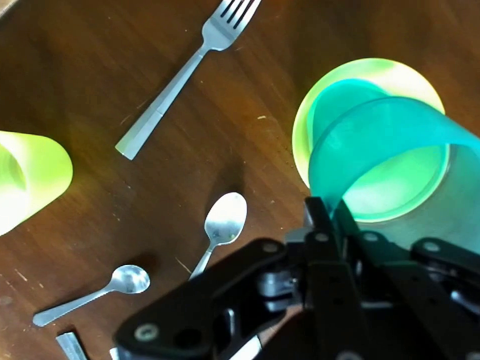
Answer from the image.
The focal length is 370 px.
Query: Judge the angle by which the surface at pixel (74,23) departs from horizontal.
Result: 0 degrees
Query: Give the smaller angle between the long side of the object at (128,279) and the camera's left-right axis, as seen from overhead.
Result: 22 degrees
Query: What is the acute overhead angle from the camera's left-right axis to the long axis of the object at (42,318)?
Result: 28 degrees
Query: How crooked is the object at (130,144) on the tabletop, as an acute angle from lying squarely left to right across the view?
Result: 49 degrees
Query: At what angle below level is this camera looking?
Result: 79 degrees
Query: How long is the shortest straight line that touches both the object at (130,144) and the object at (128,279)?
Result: 9.8 cm
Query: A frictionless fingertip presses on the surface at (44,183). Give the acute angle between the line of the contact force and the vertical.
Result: 85 degrees
